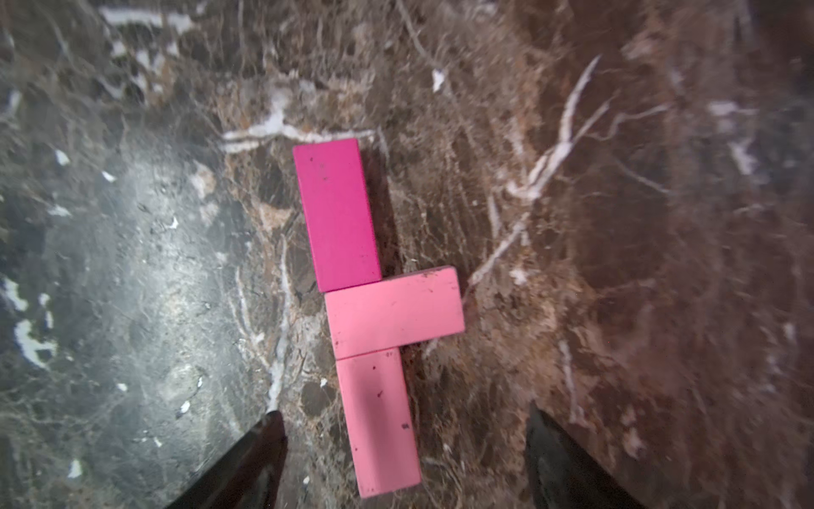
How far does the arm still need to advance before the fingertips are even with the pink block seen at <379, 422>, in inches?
1.0 in

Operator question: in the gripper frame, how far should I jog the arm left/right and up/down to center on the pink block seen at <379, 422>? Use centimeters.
1.2 cm left, 3.3 cm down

